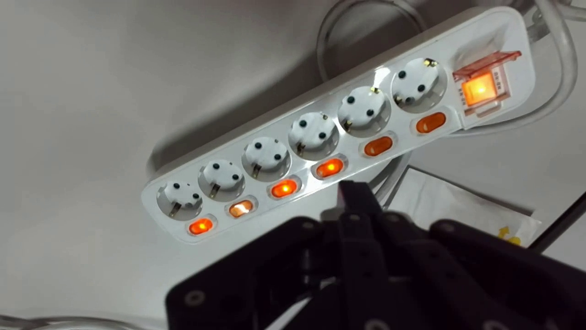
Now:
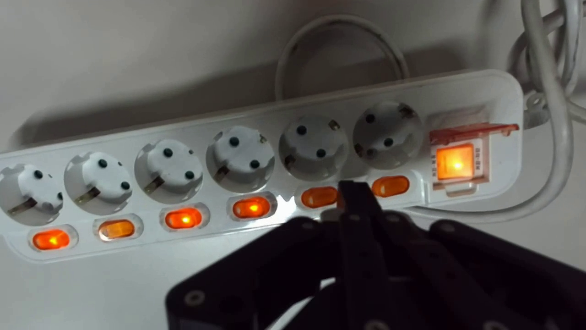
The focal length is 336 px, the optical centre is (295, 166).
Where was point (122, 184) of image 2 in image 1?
[233, 176]
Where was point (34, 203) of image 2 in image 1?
[179, 206]
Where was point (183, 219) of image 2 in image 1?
[283, 189]
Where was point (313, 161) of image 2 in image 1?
[365, 120]
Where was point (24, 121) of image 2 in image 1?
[151, 152]
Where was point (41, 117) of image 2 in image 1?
[161, 145]
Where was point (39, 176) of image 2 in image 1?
[177, 186]
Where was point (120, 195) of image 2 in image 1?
[233, 184]
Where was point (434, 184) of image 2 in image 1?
[465, 111]
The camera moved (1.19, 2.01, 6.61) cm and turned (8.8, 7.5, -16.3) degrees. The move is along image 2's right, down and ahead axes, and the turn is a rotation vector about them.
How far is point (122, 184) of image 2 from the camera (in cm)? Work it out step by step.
Same point in image 1: (233, 176)
Lens distortion: small
With the camera's turn undone = (233, 176) rotated by (-8.8, -7.5, 16.3) degrees = (178, 204)
Parallax in x = 178 − 122 = 56 px
Pixels from centre = 178 − 295 = -117 px
Depth = (focal length × move right − pixels from centre × move ahead) ÷ parallax = (336 × 1.19 − (-117) × 6.61) ÷ 56 = (399.84 − (-773.37)) ÷ 56 = 1173.21 ÷ 56 = 21.0 cm
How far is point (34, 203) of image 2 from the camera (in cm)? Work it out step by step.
Same point in image 1: (179, 206)
Lens distortion: small
With the camera's turn undone = (179, 206) rotated by (-8.8, -7.5, 16.3) degrees = (109, 219)
Parallax in x = 109 − 34 = 75 px
Pixels from centre = 109 − 295 = -186 px
Depth = (focal length × move right − pixels from centre × move ahead) ÷ parallax = (336 × 1.19 − (-186) × 6.61) ÷ 75 = (399.84 − (-1229.46)) ÷ 75 = 1629.3 ÷ 75 = 21.7 cm
